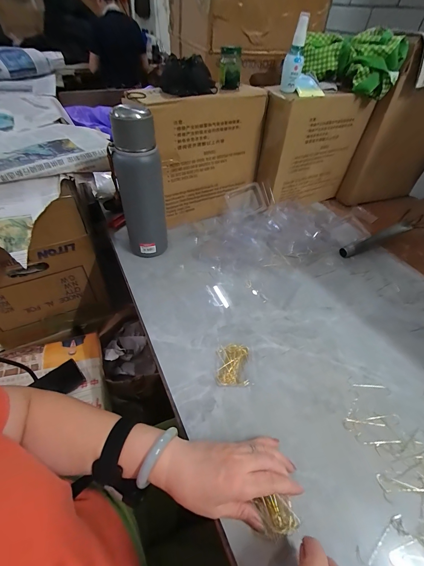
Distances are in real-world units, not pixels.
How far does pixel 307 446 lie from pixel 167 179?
546 millimetres

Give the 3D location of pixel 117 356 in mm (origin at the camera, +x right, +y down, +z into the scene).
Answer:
(-254, 196, 708)

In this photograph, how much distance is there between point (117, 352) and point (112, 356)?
0.015 metres

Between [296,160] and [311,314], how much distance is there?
38.5cm

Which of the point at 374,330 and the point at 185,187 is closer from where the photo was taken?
the point at 374,330

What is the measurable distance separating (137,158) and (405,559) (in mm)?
621

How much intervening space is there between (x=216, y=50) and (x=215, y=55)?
0.024 metres

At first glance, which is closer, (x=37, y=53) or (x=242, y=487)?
(x=242, y=487)

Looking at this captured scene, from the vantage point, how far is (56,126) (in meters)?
0.720

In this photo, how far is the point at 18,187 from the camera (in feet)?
1.631

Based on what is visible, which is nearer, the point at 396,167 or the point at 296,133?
the point at 296,133

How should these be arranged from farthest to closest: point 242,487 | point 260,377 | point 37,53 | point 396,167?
point 37,53 > point 396,167 > point 260,377 > point 242,487

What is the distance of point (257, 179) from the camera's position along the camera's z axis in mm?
695

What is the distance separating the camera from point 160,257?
1.941ft

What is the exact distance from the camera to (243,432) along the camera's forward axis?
35.3 centimetres

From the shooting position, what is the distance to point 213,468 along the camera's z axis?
284 millimetres

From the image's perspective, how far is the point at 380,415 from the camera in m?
0.380

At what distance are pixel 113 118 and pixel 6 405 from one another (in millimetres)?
402

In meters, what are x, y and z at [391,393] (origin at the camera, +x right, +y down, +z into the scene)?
(0.274, 0.169, 0.405)

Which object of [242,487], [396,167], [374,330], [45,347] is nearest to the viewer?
[242,487]

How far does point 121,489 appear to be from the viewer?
0.318 m

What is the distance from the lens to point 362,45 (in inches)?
22.54

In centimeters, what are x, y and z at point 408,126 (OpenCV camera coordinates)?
(52.4, -41.7, 70.4)
